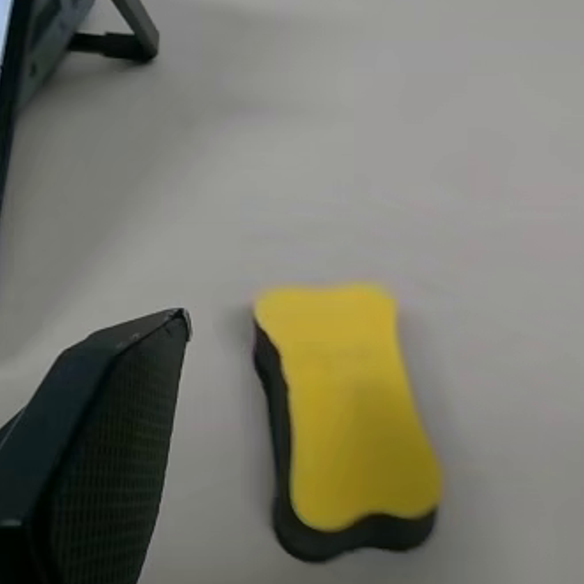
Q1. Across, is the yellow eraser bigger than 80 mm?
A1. no

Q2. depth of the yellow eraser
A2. 154 mm

